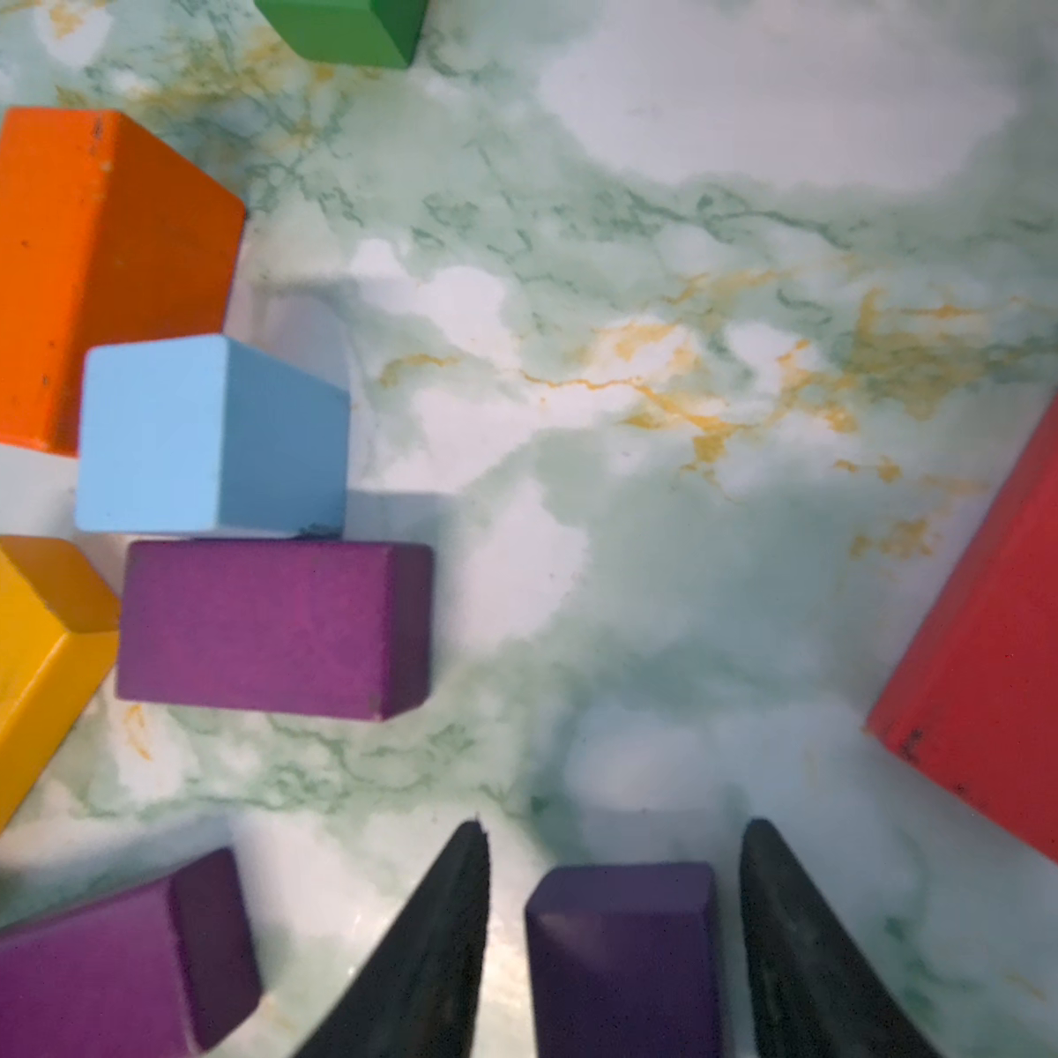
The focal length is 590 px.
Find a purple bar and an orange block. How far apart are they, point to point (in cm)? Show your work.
Purple bar: pixel (274, 626), depth: about 10.8 cm
Orange block: pixel (109, 233), depth: about 10.8 cm
Offset across the image: about 7.4 cm
Depth offset = 10.8 - 10.8 = 0.0 cm
Distance = sqrt(offset across the image^2 + depth offset^2) = sqrt(7.4^2 + 0.0^2) = 7.4 cm
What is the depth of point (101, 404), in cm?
10.1
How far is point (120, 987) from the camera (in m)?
0.109
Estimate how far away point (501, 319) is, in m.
0.120
